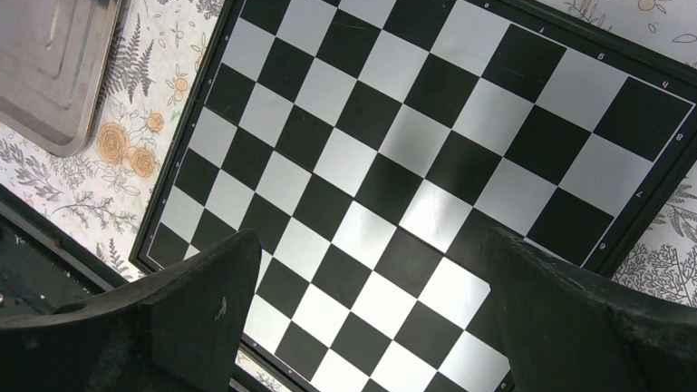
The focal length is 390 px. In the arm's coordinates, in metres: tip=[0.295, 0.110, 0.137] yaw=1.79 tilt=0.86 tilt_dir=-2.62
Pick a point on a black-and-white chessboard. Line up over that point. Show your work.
Black-and-white chessboard: pixel (421, 115)
Spot straight below the gripper: (428, 204)
Gap right in the image: about -0.004 m
Gap up in the image: about 0.057 m
Image right, in the arm's axes = (cos(yaw), sin(yaw)) = (cos(1.79), sin(1.79)) = (-0.217, 0.976)
Image up, in the arm's axes = (-sin(yaw), cos(yaw)) = (-0.976, -0.217)
Move = gap right * image right + gap up * image up = -0.004 * (-0.217, 0.976) + 0.057 * (-0.976, -0.217) = (-0.055, -0.016) m
Target = tip + move = (0.295, 0.110) + (-0.055, -0.016) = (0.240, 0.094) m
Distance to move = sqrt((-0.055)^2 + (-0.016)^2) = 0.057 m
Lined up to begin with (within 0.02 m)? 0.057 >= 0.02, so no
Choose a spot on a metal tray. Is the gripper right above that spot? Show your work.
Metal tray: pixel (51, 2)
Spot straight below the gripper: (428, 204)
Gap right in the image: about -0.370 m
Gap up in the image: about 0.182 m
Image right, in the arm's axes = (cos(yaw), sin(yaw)) = (cos(1.79), sin(1.79)) = (-0.217, 0.976)
Image up, in the arm's axes = (-sin(yaw), cos(yaw)) = (-0.976, -0.217)
Move = gap right * image right + gap up * image up = -0.370 * (-0.217, 0.976) + 0.182 * (-0.976, -0.217) = (-0.097, -0.401) m
Target = tip + move = (0.295, 0.110) + (-0.097, -0.401) = (0.198, -0.291) m
Distance to move = sqrt((-0.097)^2 + (-0.401)^2) = 0.413 m
Lined up (within 0.02 m)? 0.413 >= 0.02, so no
